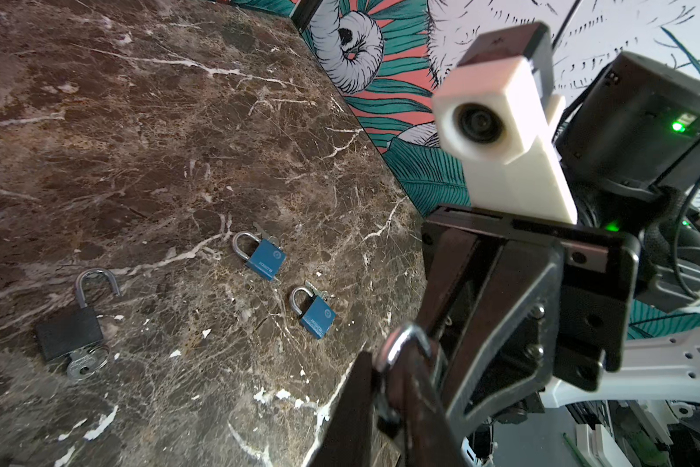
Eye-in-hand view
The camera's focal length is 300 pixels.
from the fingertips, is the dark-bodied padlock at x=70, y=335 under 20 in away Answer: Yes.
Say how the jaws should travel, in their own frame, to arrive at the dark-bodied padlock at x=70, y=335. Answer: Left: 9.3 in, then down: 3.9 in, then forward: 3.8 in.
